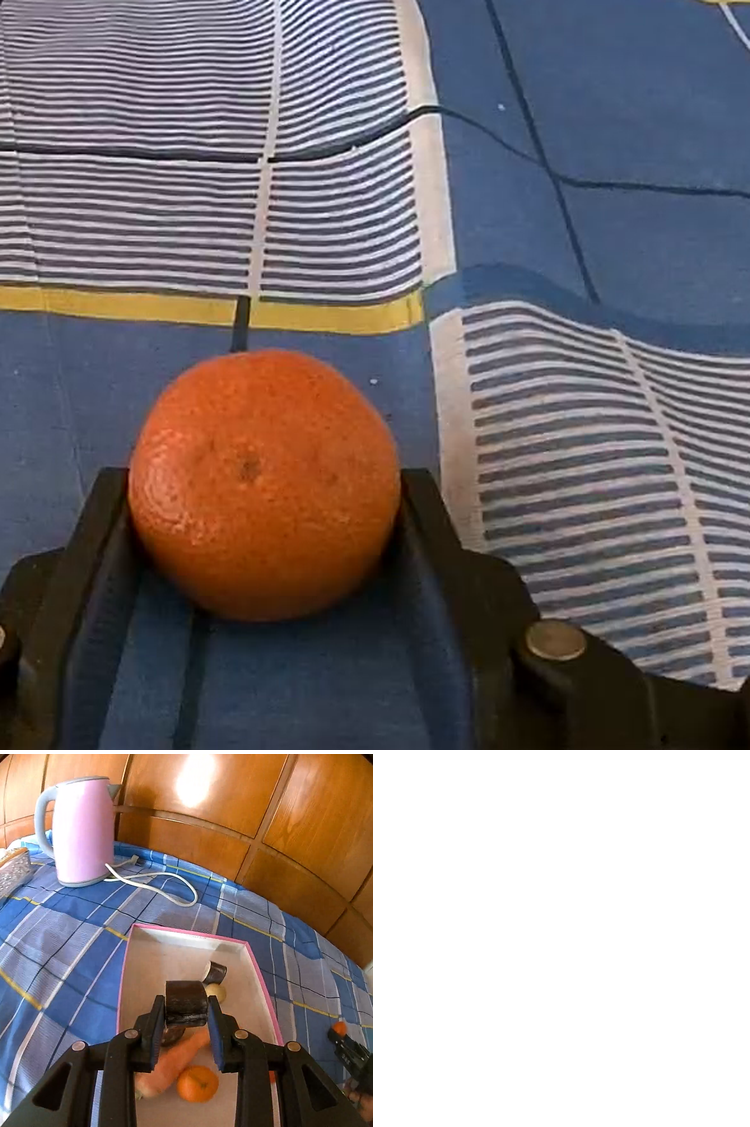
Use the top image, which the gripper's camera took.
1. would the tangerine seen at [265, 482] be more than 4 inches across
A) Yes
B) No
B) No
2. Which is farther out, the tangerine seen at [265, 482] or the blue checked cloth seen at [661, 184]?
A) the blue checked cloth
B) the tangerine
A) the blue checked cloth
